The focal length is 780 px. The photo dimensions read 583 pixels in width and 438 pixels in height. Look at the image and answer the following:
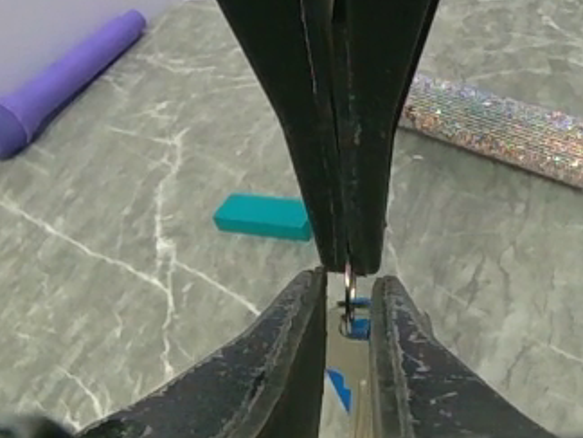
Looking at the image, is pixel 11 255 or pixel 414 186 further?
pixel 11 255

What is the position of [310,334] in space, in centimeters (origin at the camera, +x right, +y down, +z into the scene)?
(0.3, 1.8, 12.6)

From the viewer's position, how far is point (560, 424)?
1.123 ft

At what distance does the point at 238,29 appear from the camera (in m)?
0.12

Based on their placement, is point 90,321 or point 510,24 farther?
point 510,24

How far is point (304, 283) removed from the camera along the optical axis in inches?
5.41

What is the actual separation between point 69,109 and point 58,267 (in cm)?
25.3

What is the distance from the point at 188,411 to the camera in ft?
0.28

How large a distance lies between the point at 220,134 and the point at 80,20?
27.5 centimetres

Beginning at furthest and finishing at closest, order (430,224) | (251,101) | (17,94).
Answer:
(17,94)
(251,101)
(430,224)

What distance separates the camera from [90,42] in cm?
81.9

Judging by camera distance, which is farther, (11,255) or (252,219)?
(11,255)

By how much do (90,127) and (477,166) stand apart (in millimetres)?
390

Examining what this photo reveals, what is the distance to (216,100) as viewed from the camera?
0.69m

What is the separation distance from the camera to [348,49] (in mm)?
117

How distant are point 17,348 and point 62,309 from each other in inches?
1.45

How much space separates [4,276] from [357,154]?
52.1cm

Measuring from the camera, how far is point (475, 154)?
509mm

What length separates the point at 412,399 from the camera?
0.284ft

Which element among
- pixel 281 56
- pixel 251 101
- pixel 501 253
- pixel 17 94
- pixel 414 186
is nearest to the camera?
pixel 281 56

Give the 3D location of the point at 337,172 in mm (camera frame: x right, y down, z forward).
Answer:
(8, -8, 135)

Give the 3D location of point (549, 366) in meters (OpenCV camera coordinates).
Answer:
(0.125, 0.071, 0.366)

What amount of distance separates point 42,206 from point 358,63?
58.0 cm
